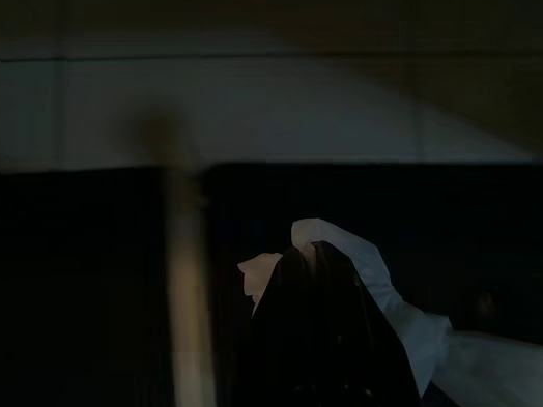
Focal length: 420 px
Given the spot at pixel (469,341) and the spot at pixel (193,329), return the one closer to the camera.
Answer: The spot at pixel (469,341).
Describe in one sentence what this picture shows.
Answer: A crumpled white sheet that looks like tissue is bunched around the tip of a dark gripper in a dimly lit place.
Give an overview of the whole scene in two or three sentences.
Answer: The scene is very dark, with a dark gripper at the bottom and a crumpled white, tissue-like sheet around its tip, trailing off to the right. A blurry, pale upright shape stands on the left. Behind them is a black area, with a dim grey surface marked by thin lines above it.
Guess how far the spot at pixel (18,404) is from the lens. Report lengths in centimetres.
Answer: 63.0 centimeters.
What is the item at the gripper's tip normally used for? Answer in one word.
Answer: Wiping
How far away does the spot at pixel (103,393) sit from the point where this was shot? Report lengths in centimetres.
Answer: 63.6 centimeters.
which of the spot at pixel (278,63) and the crumpled white paper tissue at (405,322) does the camera see from farther away
Answer: The spot at pixel (278,63).
